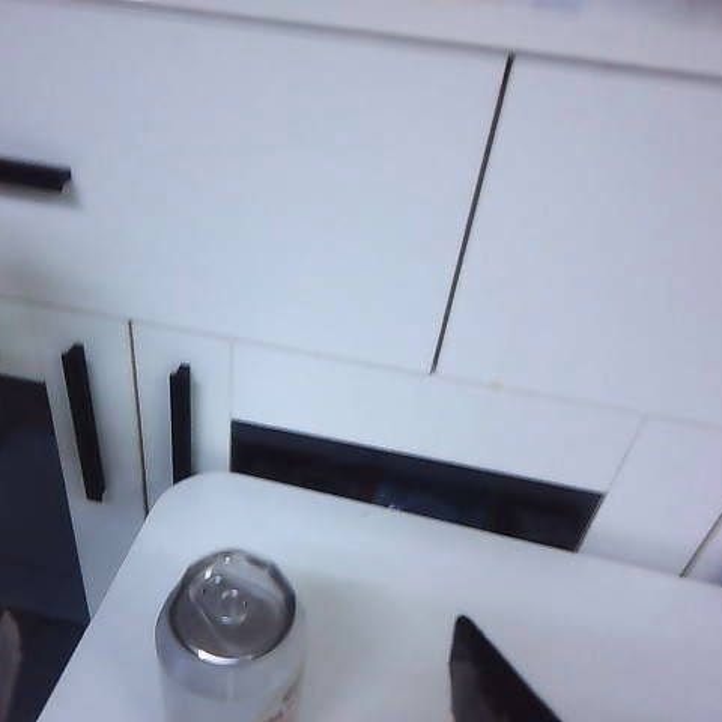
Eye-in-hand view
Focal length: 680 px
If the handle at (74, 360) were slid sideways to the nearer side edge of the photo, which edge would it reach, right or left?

left

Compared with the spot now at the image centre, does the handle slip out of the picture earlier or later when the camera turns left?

later

